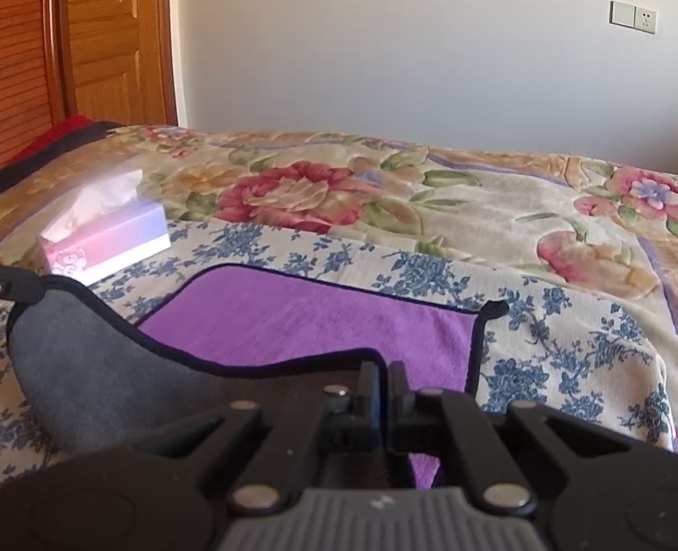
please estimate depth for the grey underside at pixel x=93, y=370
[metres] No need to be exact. 0.2 m
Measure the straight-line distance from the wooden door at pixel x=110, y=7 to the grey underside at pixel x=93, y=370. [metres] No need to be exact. 1.8 m
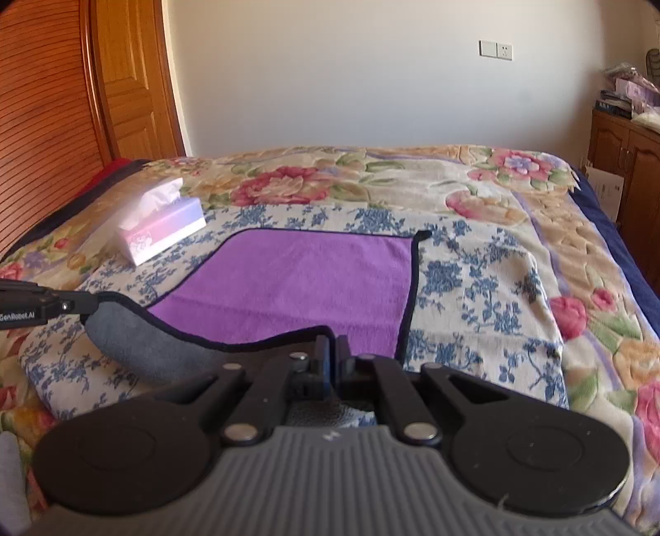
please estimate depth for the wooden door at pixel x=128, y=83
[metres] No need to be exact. 1.2 m
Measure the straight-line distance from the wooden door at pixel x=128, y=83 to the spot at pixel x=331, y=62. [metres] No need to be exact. 1.2 m
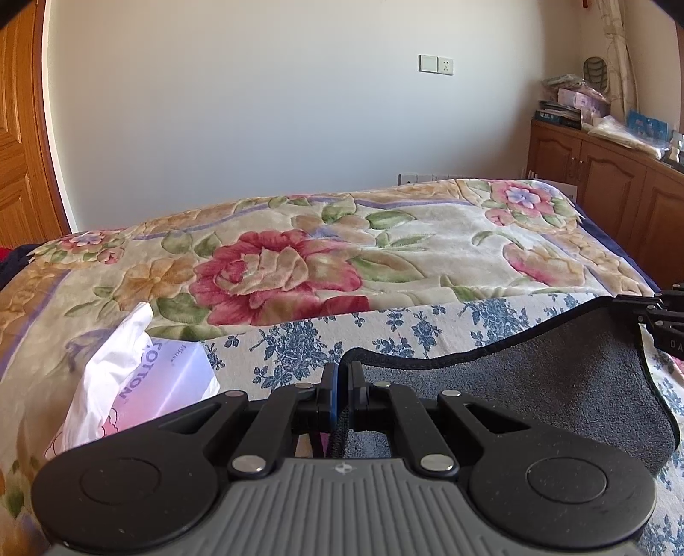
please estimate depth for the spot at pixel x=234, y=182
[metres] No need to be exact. 1.4 m
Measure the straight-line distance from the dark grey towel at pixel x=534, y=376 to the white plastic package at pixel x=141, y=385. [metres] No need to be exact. 0.3 m
